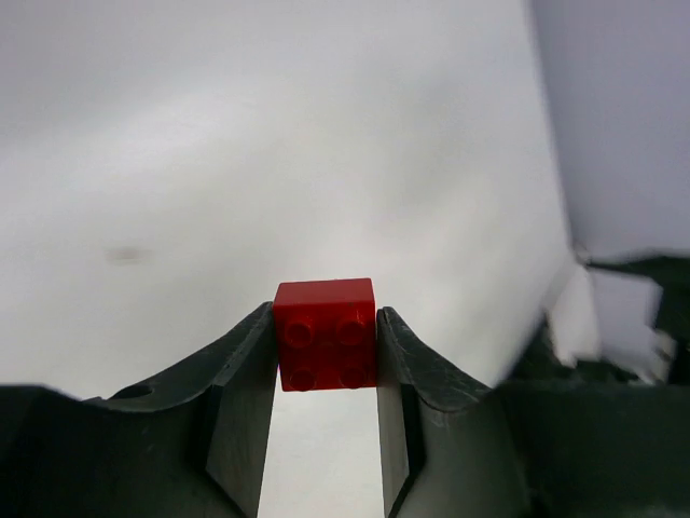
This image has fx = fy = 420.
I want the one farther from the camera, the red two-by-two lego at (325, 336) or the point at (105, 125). point at (105, 125)
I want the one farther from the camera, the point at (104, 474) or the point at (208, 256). point at (208, 256)
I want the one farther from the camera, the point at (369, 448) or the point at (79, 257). point at (369, 448)
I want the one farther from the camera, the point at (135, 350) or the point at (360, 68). point at (360, 68)
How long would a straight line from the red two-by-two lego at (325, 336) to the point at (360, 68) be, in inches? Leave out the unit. 13
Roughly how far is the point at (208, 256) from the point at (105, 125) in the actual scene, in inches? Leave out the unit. 4
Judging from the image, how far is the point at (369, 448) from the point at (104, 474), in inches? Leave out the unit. 17
